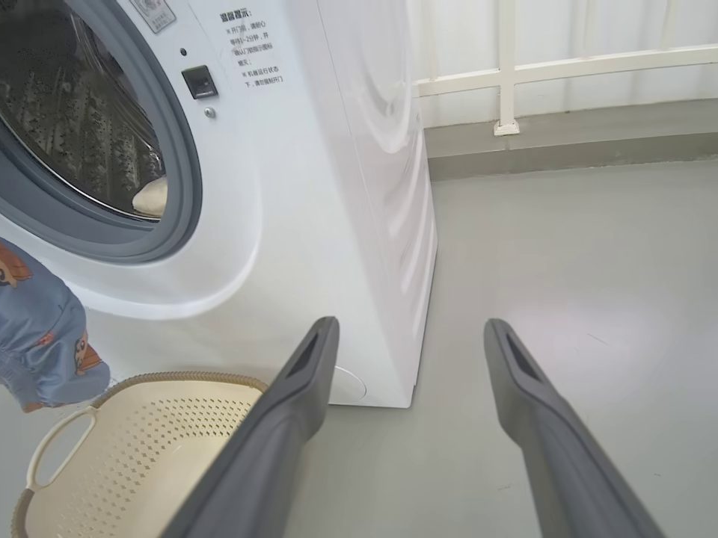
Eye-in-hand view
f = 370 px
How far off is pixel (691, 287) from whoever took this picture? 53.5 centimeters
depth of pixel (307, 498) 46.4 centimeters
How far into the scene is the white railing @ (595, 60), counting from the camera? 87.4 centimeters
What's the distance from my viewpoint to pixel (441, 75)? 101.5 centimeters
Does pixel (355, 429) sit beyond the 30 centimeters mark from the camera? yep
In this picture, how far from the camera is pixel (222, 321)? 45.6 centimeters
